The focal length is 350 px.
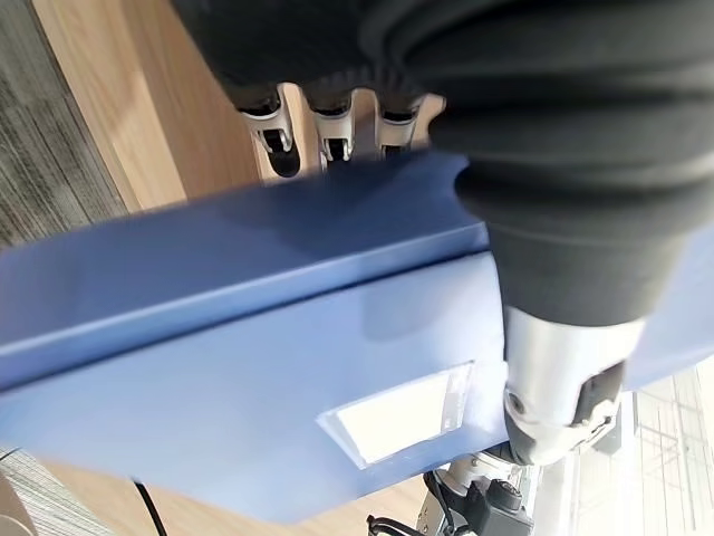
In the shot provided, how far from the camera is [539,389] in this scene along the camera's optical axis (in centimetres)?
8.4

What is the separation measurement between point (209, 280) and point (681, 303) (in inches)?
8.29

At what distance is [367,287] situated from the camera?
0.104 meters

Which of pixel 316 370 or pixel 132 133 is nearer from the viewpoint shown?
pixel 316 370

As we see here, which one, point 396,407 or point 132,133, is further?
point 132,133

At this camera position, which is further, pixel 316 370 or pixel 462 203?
pixel 316 370

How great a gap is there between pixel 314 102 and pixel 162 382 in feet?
0.316

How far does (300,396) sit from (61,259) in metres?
0.086

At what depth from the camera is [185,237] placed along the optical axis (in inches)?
3.74

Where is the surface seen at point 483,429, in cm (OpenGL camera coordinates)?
(7.8, -9.4, -22.9)

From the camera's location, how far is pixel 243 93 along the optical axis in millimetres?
95

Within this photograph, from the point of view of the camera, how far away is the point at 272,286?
0.086m

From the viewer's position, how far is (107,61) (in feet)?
1.991

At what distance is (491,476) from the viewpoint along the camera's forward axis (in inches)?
10.50

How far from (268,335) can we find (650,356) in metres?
0.231

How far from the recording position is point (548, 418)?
0.088 meters

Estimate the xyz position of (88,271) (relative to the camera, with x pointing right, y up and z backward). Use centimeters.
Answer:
(-7.0, 0.4, -8.9)
